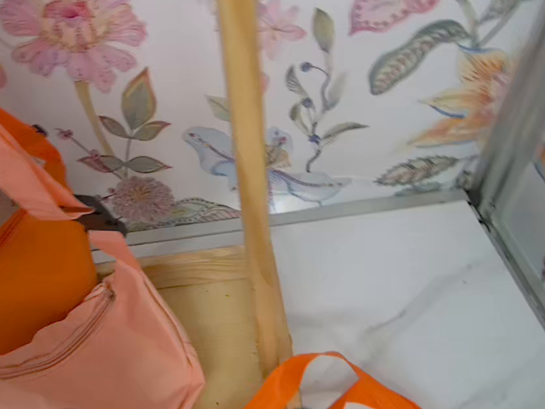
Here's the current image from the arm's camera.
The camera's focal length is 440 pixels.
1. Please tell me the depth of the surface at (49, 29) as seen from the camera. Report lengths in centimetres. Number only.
41.8
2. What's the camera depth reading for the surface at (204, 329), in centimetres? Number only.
50.8
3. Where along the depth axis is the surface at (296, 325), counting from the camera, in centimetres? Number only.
52.1
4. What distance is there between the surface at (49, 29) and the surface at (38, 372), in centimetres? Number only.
32.1
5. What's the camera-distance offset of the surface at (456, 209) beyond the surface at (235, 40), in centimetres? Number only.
43.2
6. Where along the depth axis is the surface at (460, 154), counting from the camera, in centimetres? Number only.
63.3
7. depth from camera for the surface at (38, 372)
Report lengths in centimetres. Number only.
37.0
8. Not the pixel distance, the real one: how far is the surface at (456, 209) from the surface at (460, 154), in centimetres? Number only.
6.8
